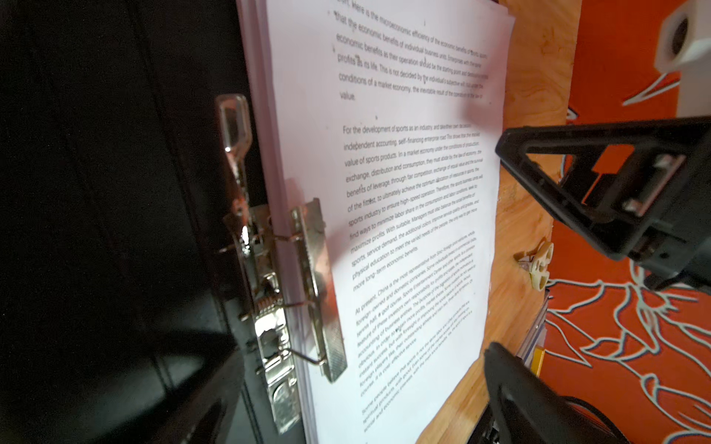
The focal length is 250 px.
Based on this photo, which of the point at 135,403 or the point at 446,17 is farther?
the point at 446,17

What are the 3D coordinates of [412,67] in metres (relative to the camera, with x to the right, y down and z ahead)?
(0.028, -0.073, 0.134)

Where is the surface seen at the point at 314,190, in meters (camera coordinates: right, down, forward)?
(-0.019, -0.009, 0.102)

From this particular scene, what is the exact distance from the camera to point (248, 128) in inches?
3.12

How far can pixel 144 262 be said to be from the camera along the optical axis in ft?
0.231

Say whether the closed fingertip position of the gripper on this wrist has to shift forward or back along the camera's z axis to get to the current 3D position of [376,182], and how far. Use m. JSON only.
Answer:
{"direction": "forward", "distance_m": 0.033}

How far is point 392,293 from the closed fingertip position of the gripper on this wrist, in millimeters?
61

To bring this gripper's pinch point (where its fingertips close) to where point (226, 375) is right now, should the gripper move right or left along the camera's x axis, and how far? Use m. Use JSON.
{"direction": "left", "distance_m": 0.045}

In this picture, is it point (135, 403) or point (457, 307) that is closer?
point (135, 403)

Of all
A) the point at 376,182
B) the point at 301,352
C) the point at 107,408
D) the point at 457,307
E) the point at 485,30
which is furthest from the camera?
the point at 457,307

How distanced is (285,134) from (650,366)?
76.9cm

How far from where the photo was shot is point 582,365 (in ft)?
1.862

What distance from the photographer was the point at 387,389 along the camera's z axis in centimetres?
16.2

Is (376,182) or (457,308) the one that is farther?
(457,308)

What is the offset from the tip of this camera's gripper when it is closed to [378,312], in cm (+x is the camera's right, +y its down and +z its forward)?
(1.1, 0.3, 5.0)

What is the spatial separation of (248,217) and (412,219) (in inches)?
3.92

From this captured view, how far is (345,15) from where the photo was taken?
10.2 cm

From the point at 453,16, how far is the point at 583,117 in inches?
18.90

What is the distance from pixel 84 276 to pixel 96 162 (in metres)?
0.027

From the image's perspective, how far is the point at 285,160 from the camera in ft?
0.302

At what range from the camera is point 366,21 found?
11.0 centimetres

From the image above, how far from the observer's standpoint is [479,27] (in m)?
0.174

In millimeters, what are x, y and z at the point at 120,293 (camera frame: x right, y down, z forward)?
(-66, 20, 68)

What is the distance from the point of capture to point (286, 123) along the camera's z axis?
0.298 ft

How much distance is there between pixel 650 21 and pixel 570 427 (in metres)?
0.609

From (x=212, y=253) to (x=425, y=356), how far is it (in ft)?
0.570

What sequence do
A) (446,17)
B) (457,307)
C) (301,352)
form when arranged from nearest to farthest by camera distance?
(301,352) < (446,17) < (457,307)
